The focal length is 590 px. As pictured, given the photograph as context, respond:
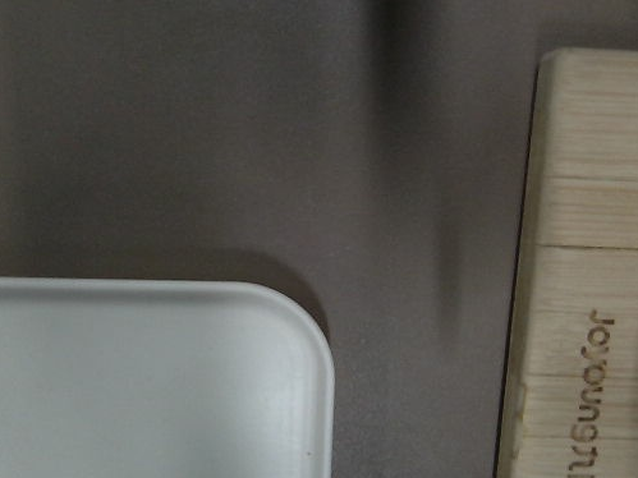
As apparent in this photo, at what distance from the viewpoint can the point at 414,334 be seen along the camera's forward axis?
0.218 meters

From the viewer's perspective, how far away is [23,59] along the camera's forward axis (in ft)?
0.653

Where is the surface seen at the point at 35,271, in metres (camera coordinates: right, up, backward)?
(-0.102, -0.012, -0.209)

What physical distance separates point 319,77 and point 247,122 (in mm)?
29

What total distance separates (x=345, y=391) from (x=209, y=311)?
0.059 meters

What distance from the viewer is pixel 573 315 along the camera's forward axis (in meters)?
0.203

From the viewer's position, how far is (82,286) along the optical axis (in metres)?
0.210

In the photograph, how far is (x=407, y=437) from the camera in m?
0.224

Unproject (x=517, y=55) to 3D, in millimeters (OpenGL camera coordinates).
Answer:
(68, 63, -207)

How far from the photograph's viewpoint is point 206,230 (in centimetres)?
21.0

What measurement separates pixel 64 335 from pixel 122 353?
0.071ft

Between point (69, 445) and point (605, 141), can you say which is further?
point (69, 445)

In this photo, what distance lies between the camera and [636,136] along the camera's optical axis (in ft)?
0.645

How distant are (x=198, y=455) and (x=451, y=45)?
0.175 meters

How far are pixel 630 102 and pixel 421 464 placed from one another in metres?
0.147

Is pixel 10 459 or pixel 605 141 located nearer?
pixel 605 141

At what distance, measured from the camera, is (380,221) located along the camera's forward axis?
0.697ft

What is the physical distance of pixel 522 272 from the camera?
0.690 ft

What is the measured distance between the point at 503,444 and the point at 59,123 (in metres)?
0.197

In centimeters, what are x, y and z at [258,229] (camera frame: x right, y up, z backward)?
(-2.1, 0.3, -21.1)
